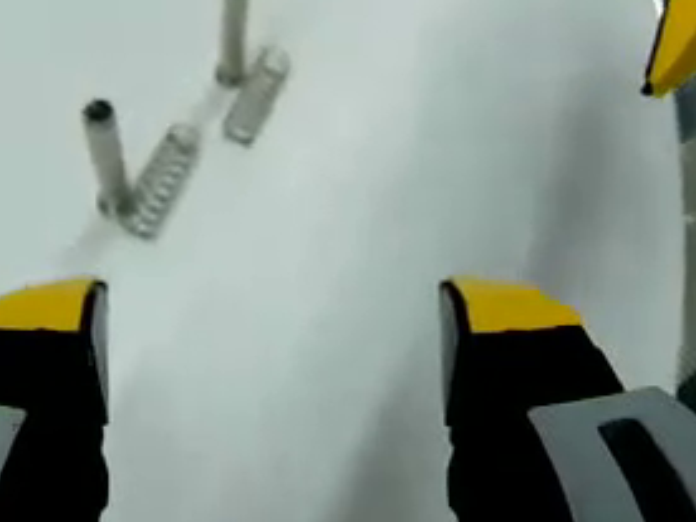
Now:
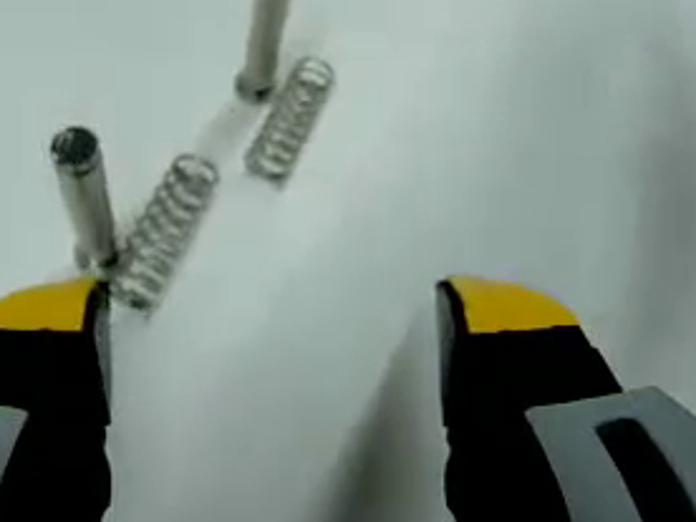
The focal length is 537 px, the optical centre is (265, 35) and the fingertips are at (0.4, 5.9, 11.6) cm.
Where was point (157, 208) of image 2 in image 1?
[156, 165]
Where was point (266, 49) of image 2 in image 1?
[233, 47]
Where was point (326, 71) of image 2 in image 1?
[285, 61]
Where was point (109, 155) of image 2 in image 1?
[120, 121]
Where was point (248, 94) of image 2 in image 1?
[223, 80]
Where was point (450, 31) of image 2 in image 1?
[393, 23]
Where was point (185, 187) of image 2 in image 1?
[176, 149]
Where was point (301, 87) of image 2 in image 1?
[265, 73]
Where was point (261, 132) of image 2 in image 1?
[232, 108]
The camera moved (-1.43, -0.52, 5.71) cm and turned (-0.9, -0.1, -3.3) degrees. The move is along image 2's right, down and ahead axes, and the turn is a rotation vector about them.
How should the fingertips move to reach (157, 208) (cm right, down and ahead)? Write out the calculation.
Same point in image 1: (156, 165)
Lens distortion: small
Without the rotation = (156, 165) rotated by (0.9, 0.1, 3.3) degrees = (150, 150)
Parallax in y = 150 − 208 = -58 px
Pixels from centre = 150 − 35 = 115 px
Depth = (focal length × move down − pixels from centre × move ahead) / parallax = (537 × (-0.52) − 115 × 5.71) / (-58) = (-279.24 − 656.65) / (-58) = -935.89 / (-58) = 16.1 cm
Right of the camera ≈ -3.4 cm
Down from the camera ≈ 5.5 cm
From the fingertips = (right, down, depth) − fingertips = (-3.4, 5.5, 16.1) − (0.4, 5.9, 11.6) = (-3.8, -0.4, 4.5) cm
Between the fingers? no
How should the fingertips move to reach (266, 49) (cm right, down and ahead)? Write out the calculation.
Same point in image 1: (233, 47)
Lens distortion: small
Without the rotation = (233, 47) rotated by (0.9, 0.1, 3.3) degrees = (234, 37)
Parallax in x = 234 − 266 = -32 px
Pixels from centre = 234 − 265 = -31 px
Depth = (focal length × move right − pixels from centre × move ahead) / parallax = (537 × (-1.43) − (-31) × 5.71) / (-32) = (-767.91 − (-177.01)) / (-32) = -590.9 / (-32) = 18.5 cm
Right of the camera = (x − centre x) × depth / focal length = (266 − 265) × 18.5 / 537 = 0.0 cm
Down from the camera = (y − centre y) × depth / focal length = (49 − 35) × 18.5 / 537 = 0.5 cm
From the fingertips = (right, down, depth) − fingertips = (0.0, 0.5, 18.5) − (0.4, 5.9, 11.6) = (-0.4, -5.4, 6.9) cm
Between the fingers? no
